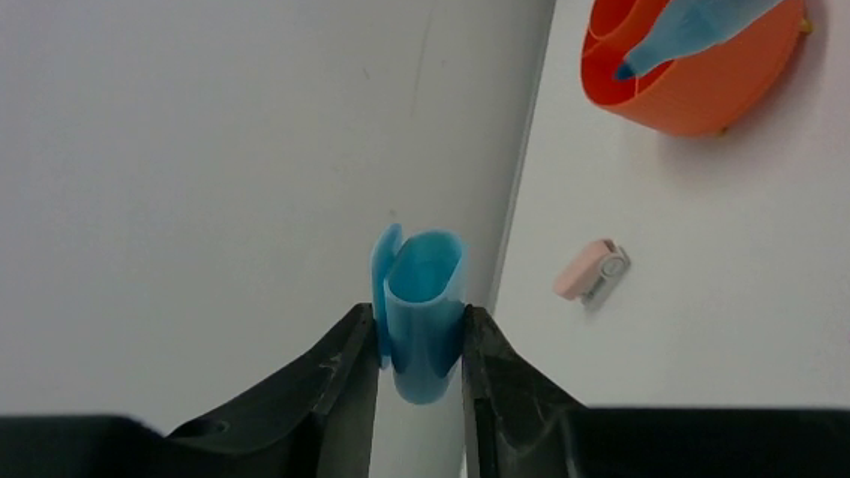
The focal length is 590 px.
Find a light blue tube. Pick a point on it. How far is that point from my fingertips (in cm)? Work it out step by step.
Where the fingertips would meet: at (418, 319), depth ~ 14.9 cm
Light blue tube: at (419, 276), depth ~ 13.0 cm
Forward = object depth - fingertip depth = 13.0 - 14.9 = -1.9 cm
Right of the fingertips ~ 0.1 cm
Down from the fingertips ~ -1.2 cm
Total distance = sqrt(forward**2 + right**2 + down**2) = sqrt((-1.9)**2 + 0.1**2 + (-1.2)**2) = 2.2 cm
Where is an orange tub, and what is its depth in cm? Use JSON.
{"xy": [693, 96], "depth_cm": 39.5}
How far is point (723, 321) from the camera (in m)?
0.402
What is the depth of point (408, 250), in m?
0.128
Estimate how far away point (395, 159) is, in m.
0.763
